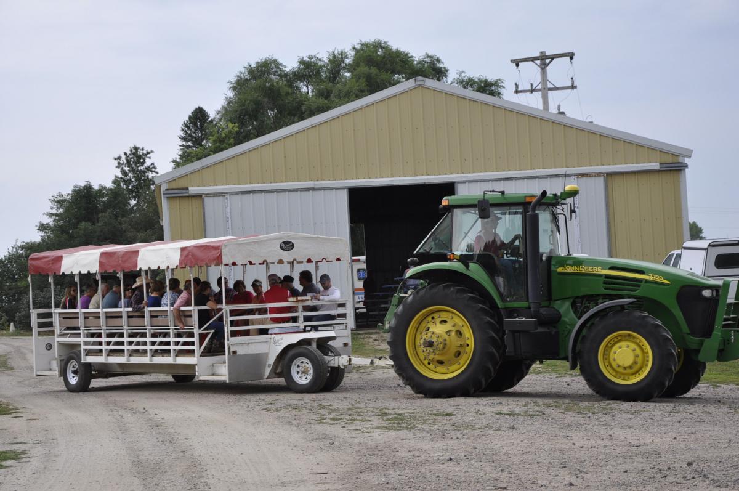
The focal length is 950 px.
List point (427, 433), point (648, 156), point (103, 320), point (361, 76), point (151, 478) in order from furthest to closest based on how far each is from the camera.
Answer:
point (361, 76)
point (648, 156)
point (103, 320)
point (427, 433)
point (151, 478)

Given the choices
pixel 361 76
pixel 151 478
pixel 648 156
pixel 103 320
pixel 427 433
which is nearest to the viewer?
pixel 151 478

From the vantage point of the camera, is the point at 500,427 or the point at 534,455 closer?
the point at 534,455

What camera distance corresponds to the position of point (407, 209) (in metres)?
35.0

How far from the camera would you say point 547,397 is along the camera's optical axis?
11867 mm

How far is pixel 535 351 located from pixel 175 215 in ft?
44.9

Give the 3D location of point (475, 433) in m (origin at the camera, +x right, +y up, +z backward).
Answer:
(0.99, -1.76, -8.94)

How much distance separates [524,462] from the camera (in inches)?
293

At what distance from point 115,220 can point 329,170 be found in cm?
4803

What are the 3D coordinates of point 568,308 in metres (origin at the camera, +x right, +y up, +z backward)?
(2.38, -0.75, -11.44)

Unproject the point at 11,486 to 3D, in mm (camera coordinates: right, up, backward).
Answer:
(-2746, -1851, -7309)

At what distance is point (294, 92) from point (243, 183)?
3676 centimetres

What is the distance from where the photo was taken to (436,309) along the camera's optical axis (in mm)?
11844

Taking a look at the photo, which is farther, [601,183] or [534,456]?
[601,183]

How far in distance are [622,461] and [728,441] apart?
1.34 meters

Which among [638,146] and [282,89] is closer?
[638,146]

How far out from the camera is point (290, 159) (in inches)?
922

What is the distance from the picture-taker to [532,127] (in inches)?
914

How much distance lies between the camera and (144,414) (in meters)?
11.7

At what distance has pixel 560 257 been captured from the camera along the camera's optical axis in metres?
11.6

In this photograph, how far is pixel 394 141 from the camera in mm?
23453

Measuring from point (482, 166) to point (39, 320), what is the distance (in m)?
11.3

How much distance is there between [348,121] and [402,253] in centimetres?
1386
